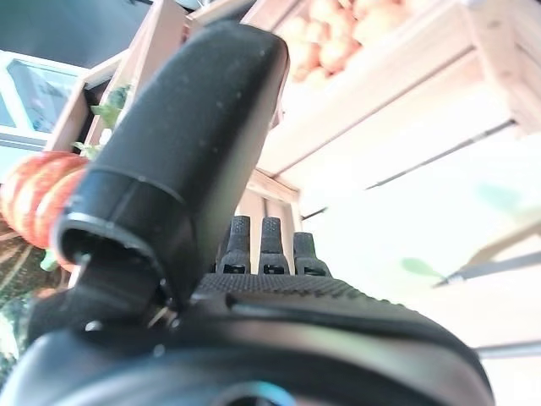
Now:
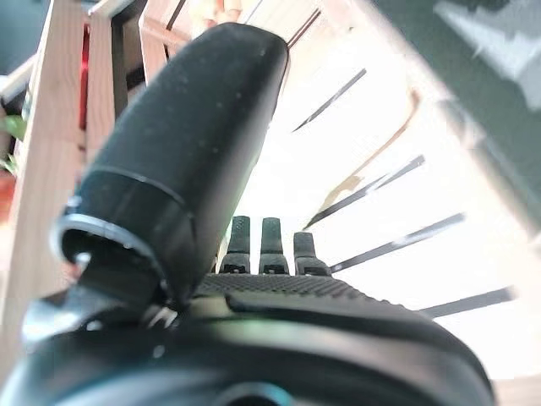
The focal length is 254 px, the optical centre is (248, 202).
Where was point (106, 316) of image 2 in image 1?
on the gripper
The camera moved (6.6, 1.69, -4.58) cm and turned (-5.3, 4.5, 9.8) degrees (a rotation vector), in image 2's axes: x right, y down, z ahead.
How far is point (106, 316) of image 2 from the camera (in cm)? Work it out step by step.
Same point in image 1: it moves with the camera, so can't triangulate
Estimated depth ≈ 5.1 cm
